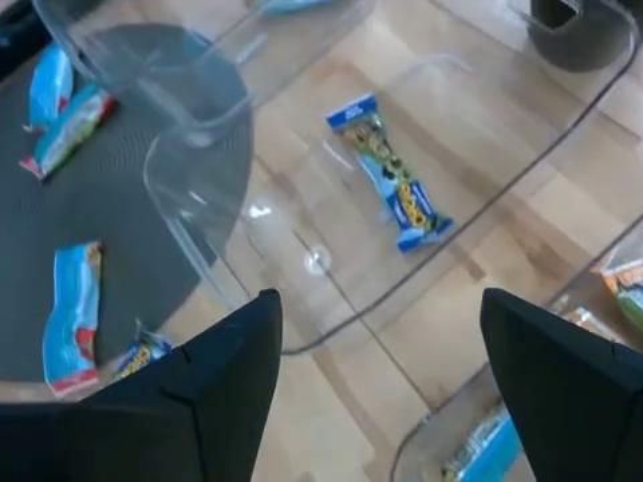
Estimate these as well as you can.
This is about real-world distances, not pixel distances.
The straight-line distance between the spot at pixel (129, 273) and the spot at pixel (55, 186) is 14.3 cm.
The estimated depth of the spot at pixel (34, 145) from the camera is 48.2 cm.
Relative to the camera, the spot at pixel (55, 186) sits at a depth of 45.0 cm.
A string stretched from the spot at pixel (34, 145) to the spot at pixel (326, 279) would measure 36.7 cm.
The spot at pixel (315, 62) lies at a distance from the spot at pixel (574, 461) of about 39.0 cm.
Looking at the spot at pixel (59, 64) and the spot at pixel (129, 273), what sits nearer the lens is the spot at pixel (129, 273).
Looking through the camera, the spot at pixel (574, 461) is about 7.0 cm away.
